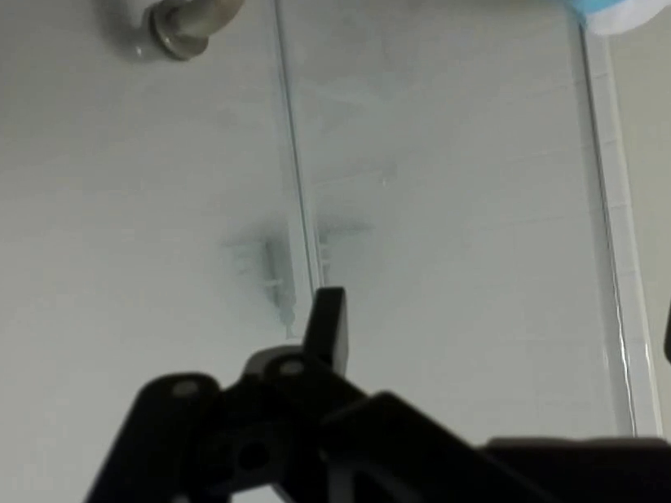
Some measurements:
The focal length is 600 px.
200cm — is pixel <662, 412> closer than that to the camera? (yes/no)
Yes.
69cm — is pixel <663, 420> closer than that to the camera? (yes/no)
No.
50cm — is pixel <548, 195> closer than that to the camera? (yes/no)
No.
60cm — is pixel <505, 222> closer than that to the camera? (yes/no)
No.
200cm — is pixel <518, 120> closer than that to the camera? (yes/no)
Yes.
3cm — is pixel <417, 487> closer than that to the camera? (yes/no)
No.
